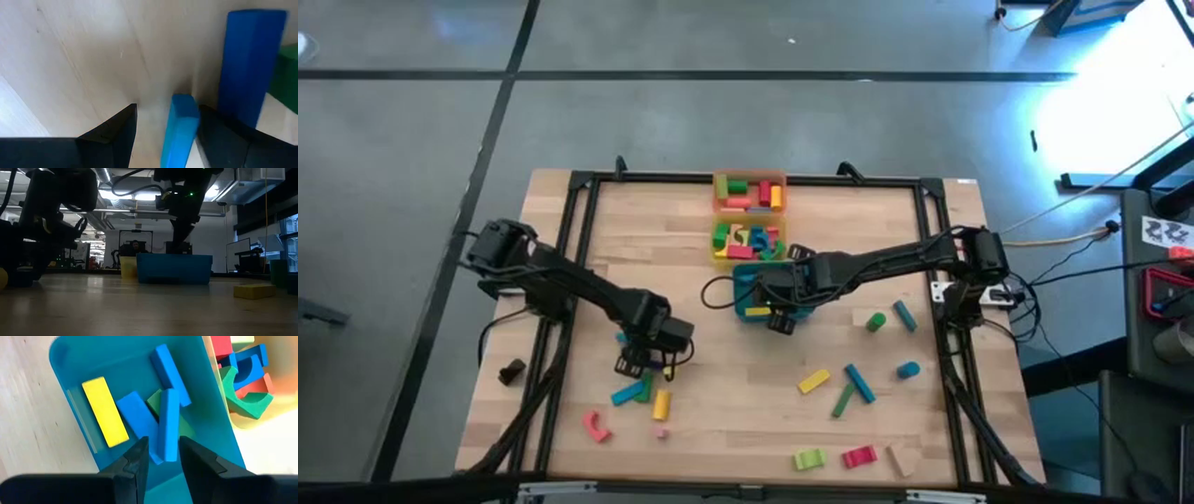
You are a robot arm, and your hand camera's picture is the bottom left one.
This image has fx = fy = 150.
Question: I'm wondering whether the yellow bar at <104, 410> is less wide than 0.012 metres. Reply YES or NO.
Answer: NO

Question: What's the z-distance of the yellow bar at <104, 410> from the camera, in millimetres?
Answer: Roughly 163 millimetres

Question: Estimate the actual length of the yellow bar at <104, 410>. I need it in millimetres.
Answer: Roughly 74 millimetres

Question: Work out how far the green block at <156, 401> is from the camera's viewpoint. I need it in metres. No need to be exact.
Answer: Roughly 0.18 metres

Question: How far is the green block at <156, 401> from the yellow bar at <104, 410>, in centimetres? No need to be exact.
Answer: Roughly 6 centimetres

